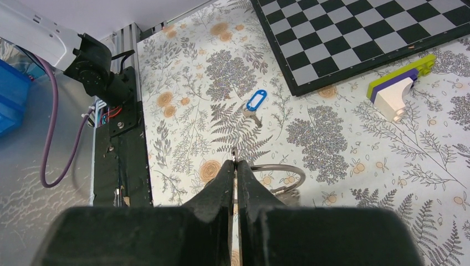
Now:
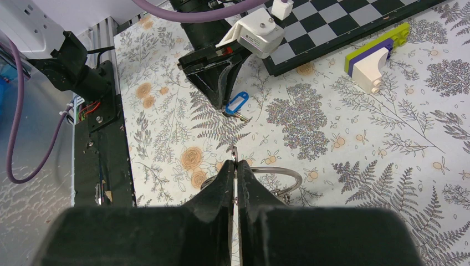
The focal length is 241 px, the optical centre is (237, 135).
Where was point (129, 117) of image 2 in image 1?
[149, 125]
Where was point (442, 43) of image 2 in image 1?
[466, 76]
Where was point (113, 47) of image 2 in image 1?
[136, 54]
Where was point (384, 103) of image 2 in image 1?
[405, 133]
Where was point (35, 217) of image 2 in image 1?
[54, 216]
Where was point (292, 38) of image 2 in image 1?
[315, 60]
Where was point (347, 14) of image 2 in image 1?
[372, 40]
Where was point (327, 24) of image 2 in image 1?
[351, 48]
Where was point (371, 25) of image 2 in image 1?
[396, 53]
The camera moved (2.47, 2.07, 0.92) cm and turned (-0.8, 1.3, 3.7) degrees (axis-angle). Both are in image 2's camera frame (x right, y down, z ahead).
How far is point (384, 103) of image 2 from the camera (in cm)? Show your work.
In image 1: (405, 133)
Lens distortion: small
Without the rotation = (405, 133) rotated by (0.8, -1.3, -3.7) degrees = (397, 119)
Disparity in y = 119 - 103 = 16 px
Pixels from centre = 119 - 135 = -16 px
Depth = (focal length * move down - pixels from centre * move ahead) / disparity = (241 * 2.07 - (-16) * 0.92) / 16 = (498.87 - (-14.72)) / 16 = 513.59 / 16 = 32.1 cm
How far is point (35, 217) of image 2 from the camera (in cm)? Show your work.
In image 1: (54, 216)
Lens distortion: small
Without the rotation = (54, 216) rotated by (0.8, -1.3, -3.7) degrees = (52, 226)
Disparity in x = 52 - 35 = 17 px
Pixels from centre = 52 - 237 = -185 px
Depth = (focal length * move right - pixels from centre * move ahead) / disparity = (241 * 2.47 - (-185) * 0.92) / 17 = (595.27 - (-170.2)) / 17 = 765.47 / 17 = 45.0 cm
